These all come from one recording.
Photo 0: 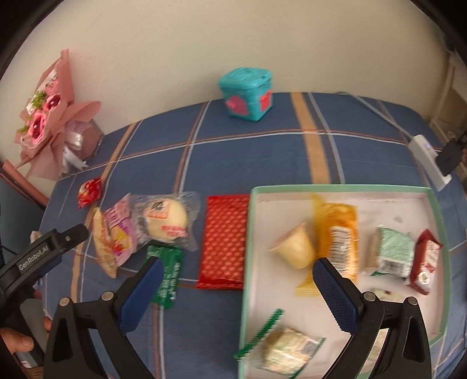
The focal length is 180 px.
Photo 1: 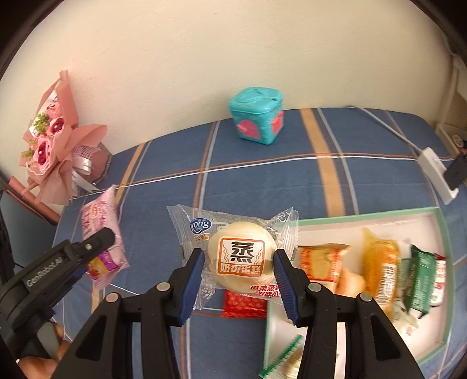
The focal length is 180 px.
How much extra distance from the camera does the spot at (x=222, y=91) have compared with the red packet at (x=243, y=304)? 0.136 m
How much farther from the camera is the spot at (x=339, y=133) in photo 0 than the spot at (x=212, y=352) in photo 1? 0.076 m
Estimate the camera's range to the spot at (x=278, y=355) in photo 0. 0.117 m
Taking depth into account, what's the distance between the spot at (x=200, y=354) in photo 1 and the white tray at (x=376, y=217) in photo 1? 0.295 m
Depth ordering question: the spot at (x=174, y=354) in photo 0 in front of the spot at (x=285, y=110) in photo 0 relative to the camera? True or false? true
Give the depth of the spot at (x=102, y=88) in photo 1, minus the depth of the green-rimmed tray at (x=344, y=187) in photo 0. 0.091 m
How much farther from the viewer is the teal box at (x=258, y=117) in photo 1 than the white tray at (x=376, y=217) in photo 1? 0.074 m
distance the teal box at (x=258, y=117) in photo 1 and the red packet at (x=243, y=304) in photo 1 0.267 m
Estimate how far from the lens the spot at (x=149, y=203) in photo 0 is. 0.204 m
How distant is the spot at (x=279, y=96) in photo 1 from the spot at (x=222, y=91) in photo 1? 0.139 m
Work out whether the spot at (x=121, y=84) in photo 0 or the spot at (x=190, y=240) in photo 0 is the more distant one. the spot at (x=121, y=84) in photo 0
